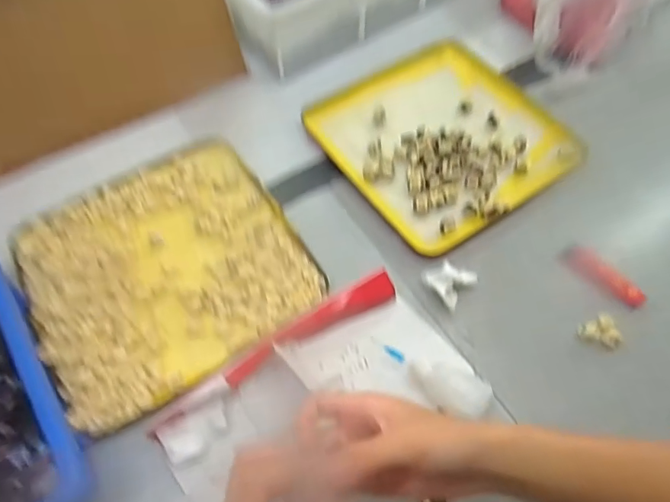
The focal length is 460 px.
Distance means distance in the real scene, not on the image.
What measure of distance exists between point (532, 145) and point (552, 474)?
1.129ft

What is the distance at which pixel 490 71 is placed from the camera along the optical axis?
0.56 meters

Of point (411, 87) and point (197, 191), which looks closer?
point (197, 191)

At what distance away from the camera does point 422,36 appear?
23.67 inches

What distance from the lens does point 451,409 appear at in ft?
1.18

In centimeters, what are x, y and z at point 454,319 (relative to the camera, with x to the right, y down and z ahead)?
(11.0, 6.3, 41.5)

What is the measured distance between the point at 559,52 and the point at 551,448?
45.9cm

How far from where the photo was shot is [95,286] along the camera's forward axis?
1.391 feet

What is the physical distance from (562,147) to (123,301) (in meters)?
0.48

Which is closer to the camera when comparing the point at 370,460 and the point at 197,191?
the point at 370,460

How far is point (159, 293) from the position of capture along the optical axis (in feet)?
1.40

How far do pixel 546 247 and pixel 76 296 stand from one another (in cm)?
44.8

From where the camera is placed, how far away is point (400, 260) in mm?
448

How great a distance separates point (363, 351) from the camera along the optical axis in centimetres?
39.8

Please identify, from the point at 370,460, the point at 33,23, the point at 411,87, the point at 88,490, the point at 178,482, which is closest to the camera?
the point at 370,460

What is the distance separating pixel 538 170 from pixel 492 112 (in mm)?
87

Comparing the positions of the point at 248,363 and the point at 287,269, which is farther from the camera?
the point at 287,269

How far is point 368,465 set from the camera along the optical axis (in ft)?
0.82

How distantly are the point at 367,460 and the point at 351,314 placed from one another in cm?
16.8

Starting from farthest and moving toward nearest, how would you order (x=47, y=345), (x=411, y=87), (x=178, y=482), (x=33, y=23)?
(x=411, y=87)
(x=33, y=23)
(x=47, y=345)
(x=178, y=482)

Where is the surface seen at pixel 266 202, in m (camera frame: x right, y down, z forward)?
(-0.071, -0.050, 0.471)

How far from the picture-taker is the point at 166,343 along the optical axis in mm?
408

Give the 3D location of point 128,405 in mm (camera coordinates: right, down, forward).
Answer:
(-168, 126, 368)
